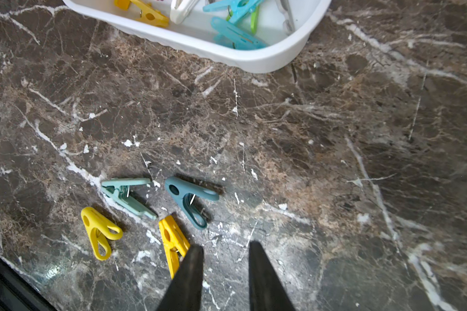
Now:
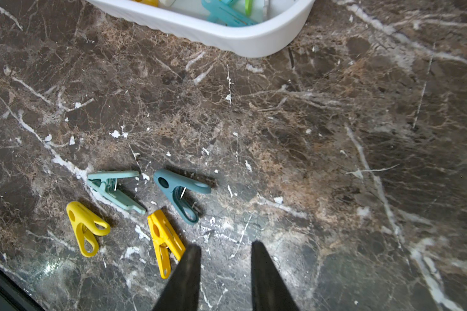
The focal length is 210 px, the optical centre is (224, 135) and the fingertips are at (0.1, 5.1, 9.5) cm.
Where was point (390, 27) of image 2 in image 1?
[386, 46]
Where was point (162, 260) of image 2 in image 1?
[173, 263]
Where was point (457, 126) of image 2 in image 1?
[450, 138]
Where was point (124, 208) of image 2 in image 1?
[136, 214]
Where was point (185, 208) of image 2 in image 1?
[194, 214]
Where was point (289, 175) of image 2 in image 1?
[293, 183]
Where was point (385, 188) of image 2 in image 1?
[383, 196]
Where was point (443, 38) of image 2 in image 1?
[435, 56]
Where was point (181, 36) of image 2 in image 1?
[190, 52]
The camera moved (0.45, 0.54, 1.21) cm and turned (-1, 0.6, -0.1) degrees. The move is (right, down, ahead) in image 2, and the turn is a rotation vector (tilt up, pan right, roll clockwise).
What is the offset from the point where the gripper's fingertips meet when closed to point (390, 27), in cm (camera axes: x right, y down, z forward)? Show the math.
Match in image 1: (386, 46)
Lens distortion: small, but non-square pixels can throw off triangulation
Estimated depth: about 15.6 cm
Right of the camera: about 12.4 cm
Down from the camera: about -7.5 cm
From the fingertips = (right, down, depth) - fingertips = (12.4, -7.5, 15.6) - (0.1, 5.1, 9.5) = (12.3, -12.6, 6.1) cm
Is that point where the fingertips would close? no
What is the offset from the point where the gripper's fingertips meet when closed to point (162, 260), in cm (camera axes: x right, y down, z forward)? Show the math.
Match in image 1: (173, 263)
Lens distortion: small
With the camera's turn undone = (173, 263) rotated by (1, -0.6, 0.1) degrees = (171, 258)
Parallax in x = 171 - 162 = 9 px, too small to triangulate
Estimated depth: about 19.4 cm
Right of the camera: about -5.7 cm
Down from the camera: about 10.8 cm
From the fingertips = (right, down, depth) - fingertips = (-5.7, 10.8, 19.4) - (0.1, 5.1, 9.5) = (-5.8, 5.7, 9.9) cm
Is that point where the fingertips would close? no
